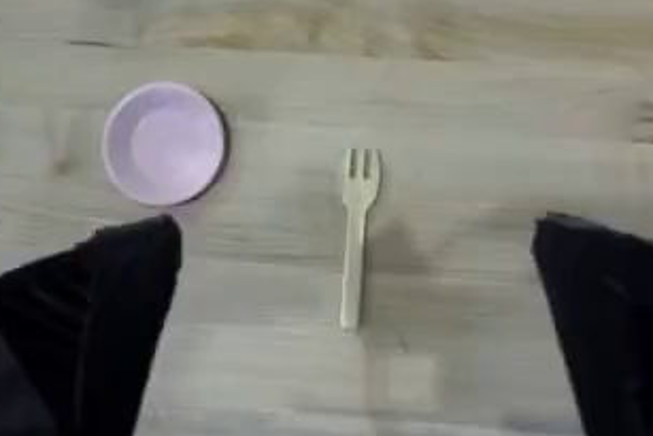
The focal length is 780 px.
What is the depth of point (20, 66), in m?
0.521
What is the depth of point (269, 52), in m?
0.507
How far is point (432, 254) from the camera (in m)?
0.484
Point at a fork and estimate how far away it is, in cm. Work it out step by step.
Location: (356, 235)
Edge pixels: (361, 149), (361, 317)
Size in pixels = 317 - 149 = 168 px
Physical size ≈ 10.6 cm
Distance from the camera = focal length × physical size / size in pixels = 780 × 10.6 / 168 = 49.2 cm
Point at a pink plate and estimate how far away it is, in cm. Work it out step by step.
Location: (169, 145)
Edge pixels: (120, 100), (209, 189)
Size in pixels = √((209 - 120)² + (189 - 100)²) = 126 px
Physical size ≈ 8.3 cm
Distance from the camera = focal length × physical size / size in pixels = 780 × 8.3 / 126 = 51.4 cm
